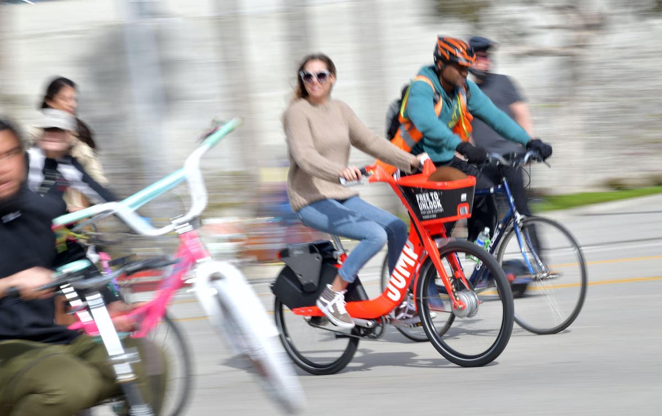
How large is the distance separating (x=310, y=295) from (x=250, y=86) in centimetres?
1304

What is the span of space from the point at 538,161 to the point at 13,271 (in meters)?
5.47

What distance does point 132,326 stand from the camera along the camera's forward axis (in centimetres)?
809

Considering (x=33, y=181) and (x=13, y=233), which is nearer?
(x=13, y=233)

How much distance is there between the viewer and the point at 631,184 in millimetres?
26312

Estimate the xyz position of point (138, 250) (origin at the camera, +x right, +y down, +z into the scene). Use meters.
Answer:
(-1.43, 0.31, 13.30)

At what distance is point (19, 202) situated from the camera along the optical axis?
6977mm

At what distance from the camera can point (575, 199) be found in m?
23.9

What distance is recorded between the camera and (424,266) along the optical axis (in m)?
10.9

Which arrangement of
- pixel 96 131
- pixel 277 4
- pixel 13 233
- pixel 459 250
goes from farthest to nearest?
pixel 277 4 > pixel 96 131 > pixel 459 250 > pixel 13 233

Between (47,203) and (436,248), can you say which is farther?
(436,248)

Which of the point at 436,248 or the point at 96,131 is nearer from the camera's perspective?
the point at 436,248

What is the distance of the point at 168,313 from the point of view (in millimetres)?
9773

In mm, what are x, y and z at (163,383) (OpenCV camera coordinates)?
(-751, 785, 7996)

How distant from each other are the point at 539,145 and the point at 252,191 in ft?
32.1

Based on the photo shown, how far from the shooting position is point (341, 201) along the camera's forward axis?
11.5 metres

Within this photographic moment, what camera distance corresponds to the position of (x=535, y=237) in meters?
12.1

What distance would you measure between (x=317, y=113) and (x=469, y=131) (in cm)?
177

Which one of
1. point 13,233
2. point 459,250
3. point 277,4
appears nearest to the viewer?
point 13,233

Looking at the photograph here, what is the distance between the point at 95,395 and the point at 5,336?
1.39 ft

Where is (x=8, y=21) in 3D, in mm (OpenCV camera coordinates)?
(-3901, -2252, 21641)

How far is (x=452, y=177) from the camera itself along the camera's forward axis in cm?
1070

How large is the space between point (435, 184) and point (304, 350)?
73.7 inches
